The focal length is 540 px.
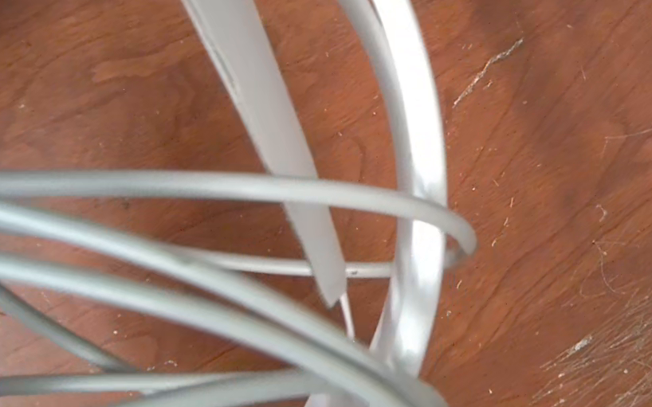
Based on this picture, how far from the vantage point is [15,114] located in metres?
0.247

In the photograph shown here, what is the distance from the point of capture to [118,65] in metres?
0.250

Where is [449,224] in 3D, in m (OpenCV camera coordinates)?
(0.022, 0.003, 0.092)

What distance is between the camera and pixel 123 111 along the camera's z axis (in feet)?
0.821

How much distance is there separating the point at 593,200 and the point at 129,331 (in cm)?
22.7

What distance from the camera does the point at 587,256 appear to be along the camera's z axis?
0.268 m

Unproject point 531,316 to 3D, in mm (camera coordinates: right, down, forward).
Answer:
(106, 55, 265)

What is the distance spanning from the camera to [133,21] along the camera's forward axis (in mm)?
251

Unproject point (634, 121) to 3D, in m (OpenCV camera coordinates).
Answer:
(0.173, -0.043, 0.271)

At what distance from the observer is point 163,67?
0.252 meters

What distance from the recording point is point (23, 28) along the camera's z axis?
248 mm

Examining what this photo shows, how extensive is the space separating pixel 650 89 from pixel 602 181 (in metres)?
0.061

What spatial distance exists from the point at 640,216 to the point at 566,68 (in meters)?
0.089

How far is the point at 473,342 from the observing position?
26.2 centimetres

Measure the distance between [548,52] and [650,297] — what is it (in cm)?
14.1

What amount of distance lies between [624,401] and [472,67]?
0.188 metres

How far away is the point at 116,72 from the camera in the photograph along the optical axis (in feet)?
0.821

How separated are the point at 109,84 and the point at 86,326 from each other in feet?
0.305
